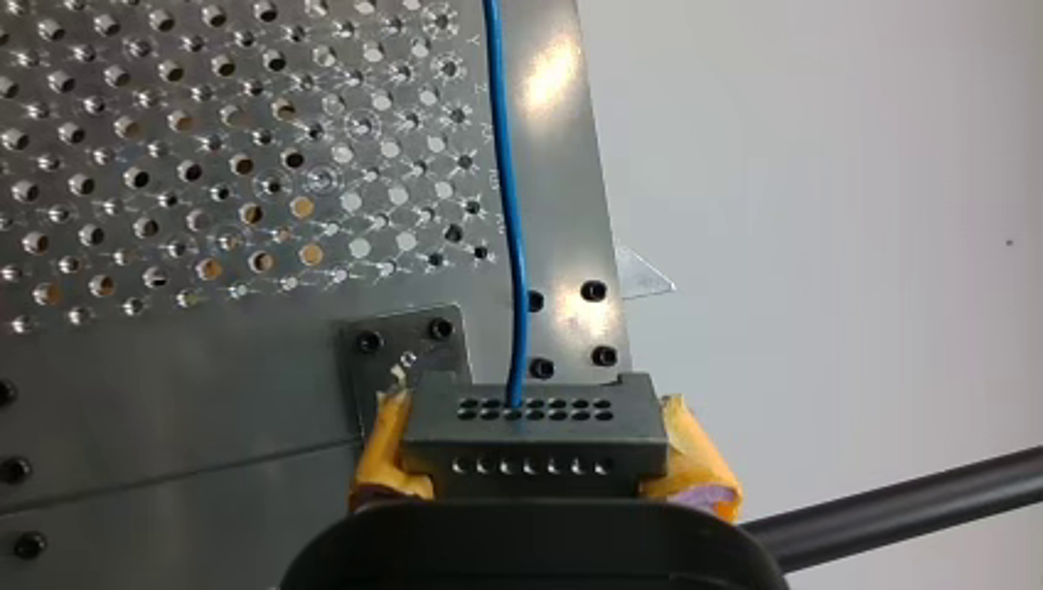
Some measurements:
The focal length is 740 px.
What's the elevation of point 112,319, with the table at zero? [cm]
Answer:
2.8
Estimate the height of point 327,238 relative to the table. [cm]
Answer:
2.6
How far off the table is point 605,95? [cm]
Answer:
0.0
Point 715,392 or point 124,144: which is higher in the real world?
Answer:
point 124,144
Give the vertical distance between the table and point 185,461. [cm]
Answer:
3.1
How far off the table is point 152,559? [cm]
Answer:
3.3
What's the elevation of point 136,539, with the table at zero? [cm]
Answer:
3.2
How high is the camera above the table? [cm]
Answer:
34.8
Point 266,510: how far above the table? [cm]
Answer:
3.2
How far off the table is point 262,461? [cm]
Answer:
3.1
